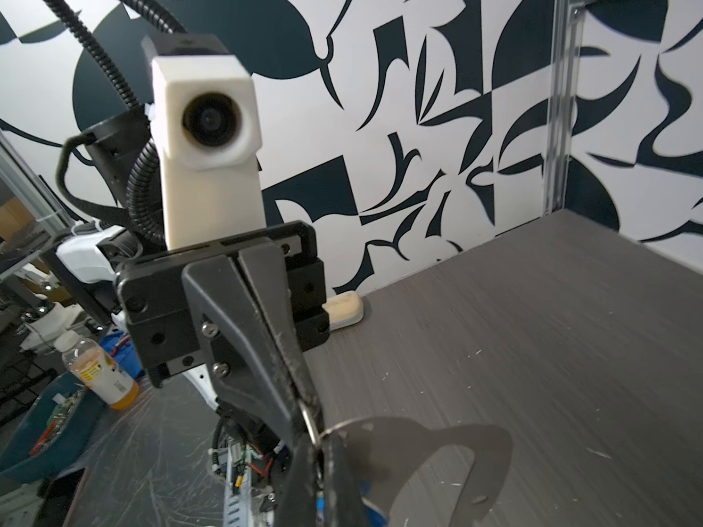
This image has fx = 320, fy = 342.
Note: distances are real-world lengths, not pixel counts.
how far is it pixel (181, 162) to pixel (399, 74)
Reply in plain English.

609 mm or so.

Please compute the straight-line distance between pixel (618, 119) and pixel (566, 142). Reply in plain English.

I'd say 117 mm.

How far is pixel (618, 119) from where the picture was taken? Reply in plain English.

Around 645 mm.

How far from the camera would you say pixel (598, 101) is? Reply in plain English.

That's 670 mm.

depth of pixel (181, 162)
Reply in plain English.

The depth is 114 mm.

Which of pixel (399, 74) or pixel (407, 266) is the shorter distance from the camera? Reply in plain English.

Pixel (399, 74), it seems.

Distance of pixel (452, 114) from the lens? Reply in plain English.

Approximately 687 mm.

